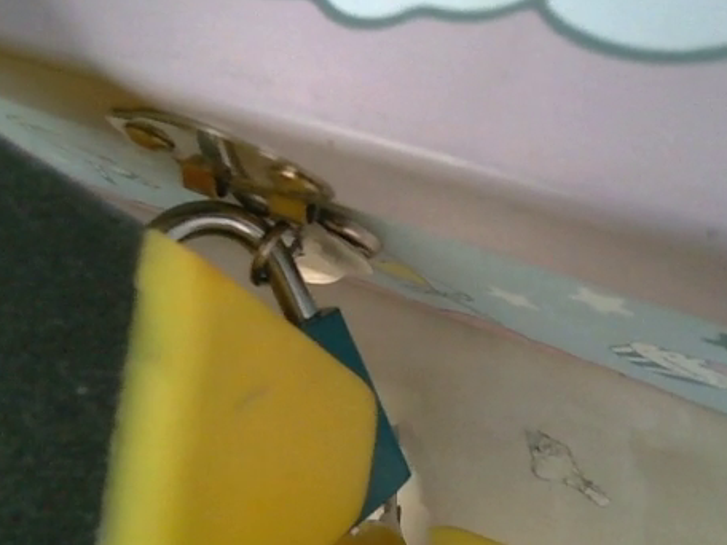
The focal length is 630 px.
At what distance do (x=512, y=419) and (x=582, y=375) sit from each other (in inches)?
0.57

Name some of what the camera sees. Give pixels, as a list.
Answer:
- padlock [385, 431]

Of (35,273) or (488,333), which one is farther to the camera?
(488,333)

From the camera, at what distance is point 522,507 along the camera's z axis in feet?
0.342

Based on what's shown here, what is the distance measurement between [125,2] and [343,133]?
0.024 meters

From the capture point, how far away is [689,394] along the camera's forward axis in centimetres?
9.8

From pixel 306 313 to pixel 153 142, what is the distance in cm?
2.7

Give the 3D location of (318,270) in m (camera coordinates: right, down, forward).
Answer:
(-0.008, 0.000, 0.111)

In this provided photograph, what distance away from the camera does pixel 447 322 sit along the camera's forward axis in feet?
0.381

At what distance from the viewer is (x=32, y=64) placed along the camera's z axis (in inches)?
2.61

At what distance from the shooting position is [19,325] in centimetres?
3.7

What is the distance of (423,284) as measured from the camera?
0.097 metres

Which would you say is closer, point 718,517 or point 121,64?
point 121,64

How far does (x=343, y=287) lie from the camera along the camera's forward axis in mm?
123

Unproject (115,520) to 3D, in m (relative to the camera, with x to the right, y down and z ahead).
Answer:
(-0.016, 0.016, 0.039)

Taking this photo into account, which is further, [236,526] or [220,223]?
[220,223]

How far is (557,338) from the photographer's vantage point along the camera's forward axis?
0.097m

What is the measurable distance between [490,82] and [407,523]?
83 mm
